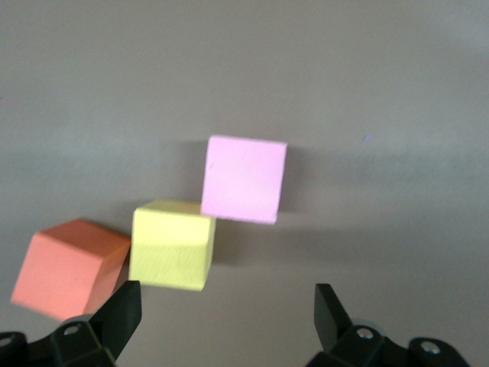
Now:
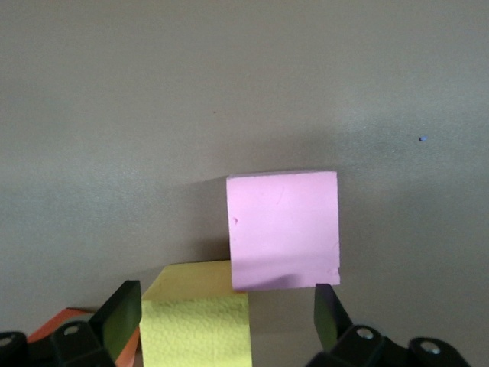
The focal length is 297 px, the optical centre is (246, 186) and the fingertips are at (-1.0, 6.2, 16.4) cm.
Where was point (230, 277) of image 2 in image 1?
[200, 205]
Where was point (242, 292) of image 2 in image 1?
[207, 215]
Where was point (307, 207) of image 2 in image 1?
[261, 165]
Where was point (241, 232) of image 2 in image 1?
[214, 175]
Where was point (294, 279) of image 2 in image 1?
[244, 213]
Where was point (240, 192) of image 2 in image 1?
[217, 148]
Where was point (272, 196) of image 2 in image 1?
[238, 154]
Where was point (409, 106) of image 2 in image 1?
[362, 111]
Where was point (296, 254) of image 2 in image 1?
[248, 196]
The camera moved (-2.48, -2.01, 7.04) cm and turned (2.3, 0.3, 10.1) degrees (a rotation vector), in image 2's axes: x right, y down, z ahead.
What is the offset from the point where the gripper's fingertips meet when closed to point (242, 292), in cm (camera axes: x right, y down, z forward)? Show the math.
Same point in image 1: (207, 215)
Lens distortion: small
Without the rotation = (207, 215) rotated by (-2.3, -0.3, -10.1) degrees = (212, 234)
Disparity in y = 234 - 292 = -58 px
Pixels from centre = 234 - 186 = 48 px
Depth = (focal length * move down - pixels from centre * move ahead) / disparity = (297 * (-2.01) - 48 * 7.04) / (-58) = (-596.97 - 337.92) / (-58) = -934.89 / (-58) = 16.1 cm
Right of the camera = (x - centre x) * depth / focal length = (242 - 246) * 16.1 / 297 = -0.2 cm
Down from the camera = (y - centre y) * depth / focal length = (292 - 186) * 16.1 / 297 = 5.7 cm
Offset = (right, down, depth) - fingertips = (-0.2, 5.7, 16.1) - (-1.0, 6.2, 16.4) = (0.8, -0.5, -0.3) cm
Would closing now pinch that exact spot? yes
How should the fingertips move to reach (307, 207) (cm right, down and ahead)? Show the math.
Same point in image 1: (261, 165)
Lens distortion: small
Without the rotation = (261, 165) rotated by (-2.3, -0.3, -10.1) degrees = (257, 175)
Disparity in x = 257 - 307 = -50 px
Pixels from centre = 257 - 246 = 11 px
Depth = (focal length * move right - pixels from centre * move ahead) / disparity = (297 * (-2.48) - 11 * 7.04) / (-50) = (-736.56 - 77.44) / (-50) = -814 / (-50) = 16.3 cm
Right of the camera = (x - centre x) * depth / focal length = (307 - 246) * 16.3 / 297 = 3.3 cm
Down from the camera = (y - centre y) * depth / focal length = (207 - 186) * 16.3 / 297 = 1.2 cm
Offset = (right, down, depth) - fingertips = (3.3, 1.2, 16.3) - (-1.0, 6.2, 16.4) = (4.3, -5.0, -0.1) cm
Would closing now pinch that exact spot? no
